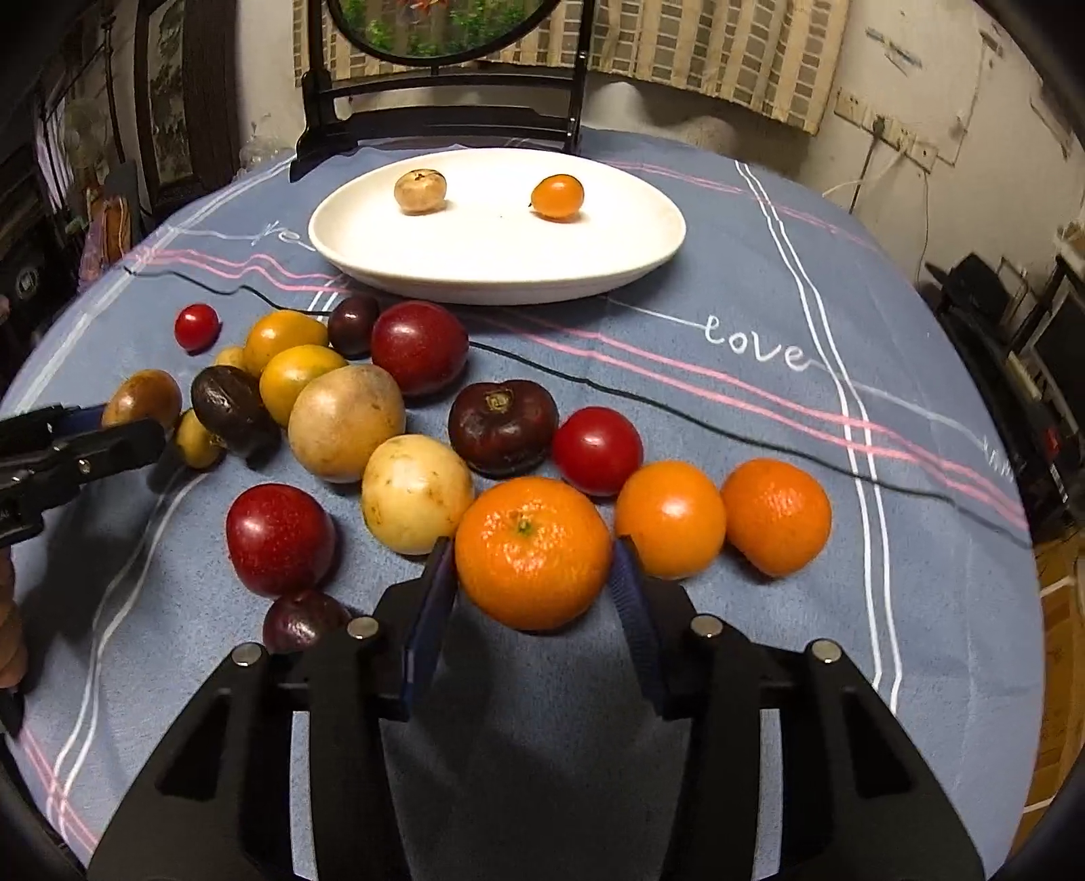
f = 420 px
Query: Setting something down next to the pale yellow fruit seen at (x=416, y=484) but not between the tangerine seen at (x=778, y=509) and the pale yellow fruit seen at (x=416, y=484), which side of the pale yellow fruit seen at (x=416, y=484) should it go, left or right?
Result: Left.
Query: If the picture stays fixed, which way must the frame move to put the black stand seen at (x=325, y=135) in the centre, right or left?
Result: Left.
